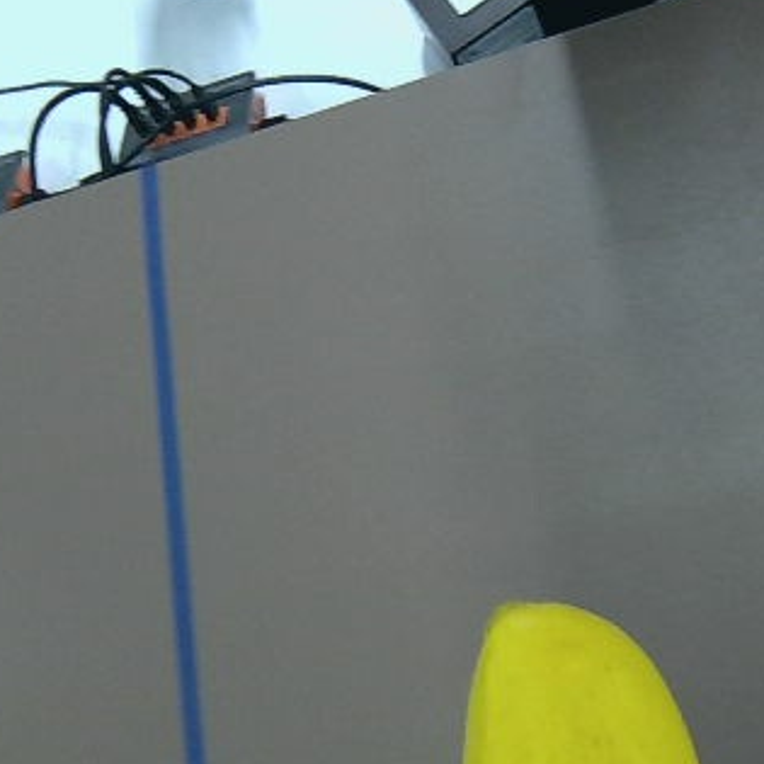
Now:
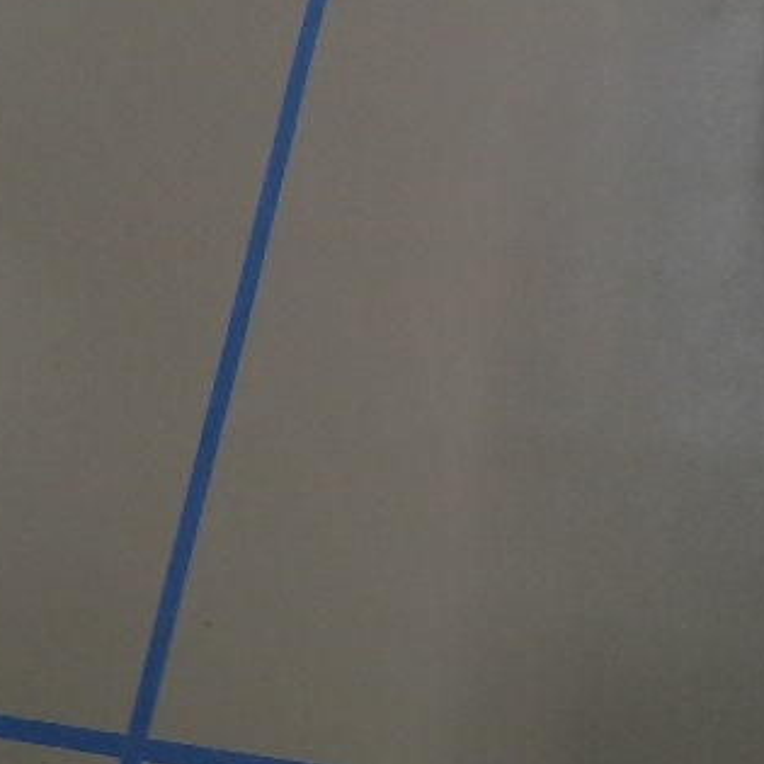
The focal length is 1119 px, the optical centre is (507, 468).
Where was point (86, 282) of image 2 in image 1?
[23, 535]
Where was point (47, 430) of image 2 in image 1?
[32, 687]
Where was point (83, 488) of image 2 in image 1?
[84, 731]
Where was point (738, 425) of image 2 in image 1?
[666, 477]
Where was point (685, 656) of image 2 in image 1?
[688, 707]
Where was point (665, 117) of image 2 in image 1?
[507, 212]
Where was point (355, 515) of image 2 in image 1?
[344, 674]
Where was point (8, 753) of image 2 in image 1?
out of view
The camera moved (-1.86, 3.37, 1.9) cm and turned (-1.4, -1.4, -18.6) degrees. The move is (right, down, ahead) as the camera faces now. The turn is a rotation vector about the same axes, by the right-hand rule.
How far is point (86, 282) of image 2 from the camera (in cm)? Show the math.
Same point in image 1: (23, 535)
Lens distortion: small
Corrected for the turn = (23, 535) rotated by (1.4, 1.4, 18.6) degrees = (63, 356)
Disparity in y = 356 - 282 = 74 px
Pixels from centre = 356 - 468 = -112 px
Depth = (focal length * move down - pixels from centre * move ahead) / disparity = (1119 * 3.37 - (-112) * 1.9) / 74 = (3771.03 - (-212.8)) / 74 = 3983.83 / 74 = 53.8 cm
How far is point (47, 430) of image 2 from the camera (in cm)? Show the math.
Same point in image 1: (32, 687)
Lens distortion: small
Corrected for the turn = (32, 687) rotated by (1.4, 1.4, 18.6) degrees = (25, 501)
Disparity in y = 501 - 430 = 71 px
Pixels from centre = 501 - 468 = 33 px
Depth = (focal length * move down - pixels from centre * move ahead) / disparity = (1119 * 3.37 - 33 * 1.9) / 71 = (3771.03 - 62.7) / 71 = 3708.33 / 71 = 52.2 cm
